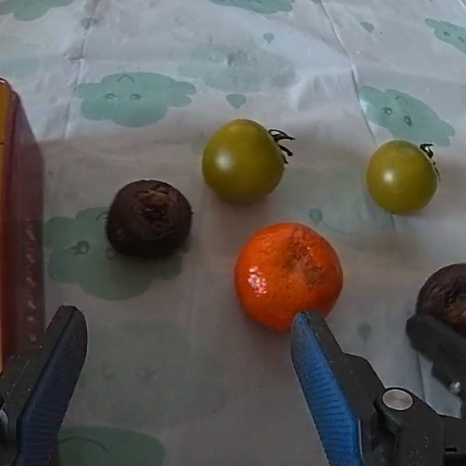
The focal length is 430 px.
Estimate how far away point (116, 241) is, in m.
0.173
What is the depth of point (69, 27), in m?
0.263
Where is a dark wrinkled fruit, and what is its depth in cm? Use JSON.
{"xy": [148, 214], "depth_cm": 17.3}
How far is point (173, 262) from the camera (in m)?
0.183
